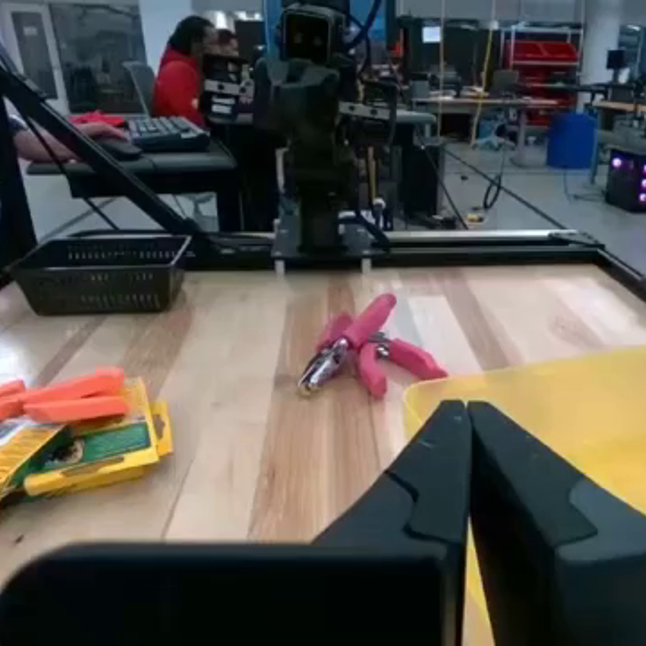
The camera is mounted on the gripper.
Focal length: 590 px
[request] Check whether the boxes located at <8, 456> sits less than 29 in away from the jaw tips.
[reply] yep
